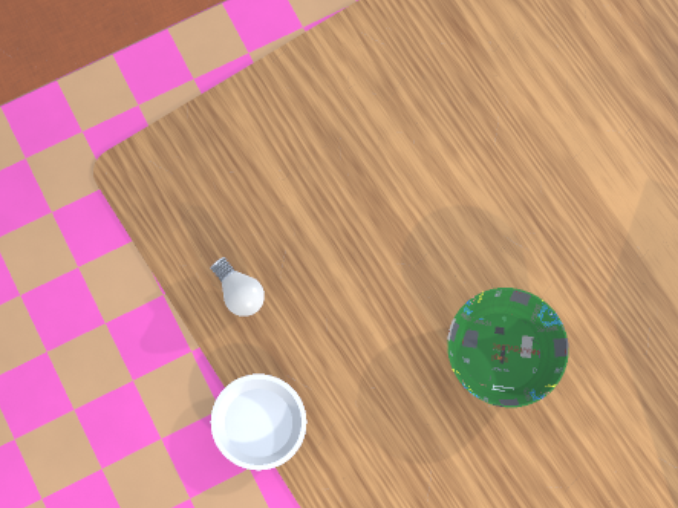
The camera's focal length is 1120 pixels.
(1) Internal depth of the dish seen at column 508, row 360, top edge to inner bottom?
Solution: Around 2 cm.
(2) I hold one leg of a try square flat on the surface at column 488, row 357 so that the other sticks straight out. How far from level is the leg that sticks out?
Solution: Around 90 degrees.
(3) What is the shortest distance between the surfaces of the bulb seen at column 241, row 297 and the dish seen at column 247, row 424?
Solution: Around 4 cm.
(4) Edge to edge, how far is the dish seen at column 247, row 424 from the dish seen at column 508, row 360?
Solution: Around 9 cm.
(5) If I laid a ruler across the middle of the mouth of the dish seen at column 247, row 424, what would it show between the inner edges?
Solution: Around 5 cm.
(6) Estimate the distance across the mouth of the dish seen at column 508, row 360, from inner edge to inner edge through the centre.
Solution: Around 7 cm.
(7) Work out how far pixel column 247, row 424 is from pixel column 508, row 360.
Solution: Around 17 cm.
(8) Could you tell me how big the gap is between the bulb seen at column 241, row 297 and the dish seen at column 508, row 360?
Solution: Around 11 cm.
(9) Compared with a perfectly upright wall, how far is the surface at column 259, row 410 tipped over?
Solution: Around 90 degrees.
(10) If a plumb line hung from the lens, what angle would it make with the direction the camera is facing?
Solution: Around 14 degrees.
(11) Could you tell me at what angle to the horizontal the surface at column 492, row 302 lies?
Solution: Around 61 degrees.
